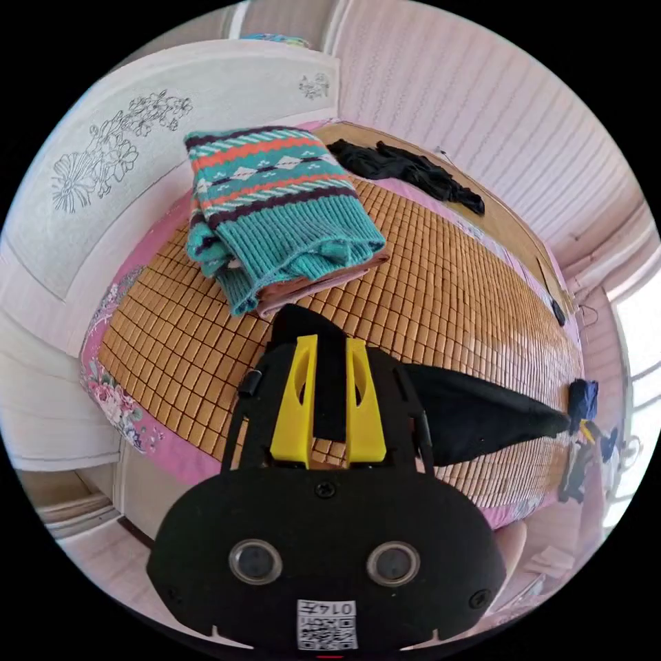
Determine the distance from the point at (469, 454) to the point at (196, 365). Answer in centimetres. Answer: 62 cm
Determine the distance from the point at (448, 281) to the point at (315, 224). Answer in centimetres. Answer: 44 cm
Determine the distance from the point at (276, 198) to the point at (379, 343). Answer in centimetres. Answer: 32 cm
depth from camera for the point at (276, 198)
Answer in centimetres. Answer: 25 cm
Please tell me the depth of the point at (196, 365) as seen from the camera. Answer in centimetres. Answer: 31 cm
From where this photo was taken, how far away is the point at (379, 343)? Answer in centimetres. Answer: 39 cm
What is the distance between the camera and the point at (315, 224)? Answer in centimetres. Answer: 25 cm
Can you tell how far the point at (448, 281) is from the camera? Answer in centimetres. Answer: 49 cm
